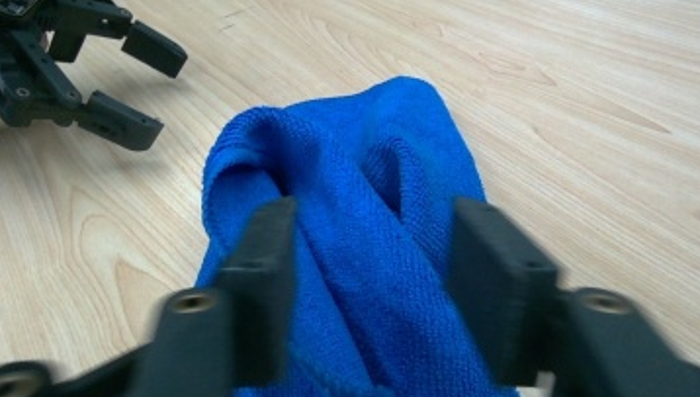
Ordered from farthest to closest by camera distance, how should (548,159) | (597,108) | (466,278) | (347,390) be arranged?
(597,108) > (548,159) > (347,390) > (466,278)

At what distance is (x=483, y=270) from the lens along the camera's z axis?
3.15 inches

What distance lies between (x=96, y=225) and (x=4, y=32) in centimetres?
11.1

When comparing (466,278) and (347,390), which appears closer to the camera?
(466,278)

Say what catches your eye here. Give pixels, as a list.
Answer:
- blue cloth (364, 225)

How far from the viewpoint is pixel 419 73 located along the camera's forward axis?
1.014ft

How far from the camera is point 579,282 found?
0.190 meters

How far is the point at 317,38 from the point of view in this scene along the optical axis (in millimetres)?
352

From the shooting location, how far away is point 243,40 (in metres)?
0.358

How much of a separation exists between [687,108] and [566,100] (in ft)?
0.228

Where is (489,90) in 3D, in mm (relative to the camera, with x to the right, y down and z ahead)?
(94, -72, 290)

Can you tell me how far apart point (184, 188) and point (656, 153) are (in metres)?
0.268

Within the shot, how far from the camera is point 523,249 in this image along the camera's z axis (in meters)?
0.076

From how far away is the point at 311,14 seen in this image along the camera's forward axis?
382 mm

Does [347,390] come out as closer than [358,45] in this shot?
Yes

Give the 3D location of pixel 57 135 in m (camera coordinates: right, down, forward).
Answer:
(-0.200, -0.043, 0.284)

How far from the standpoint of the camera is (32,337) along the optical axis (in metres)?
0.184

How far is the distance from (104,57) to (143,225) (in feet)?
0.687
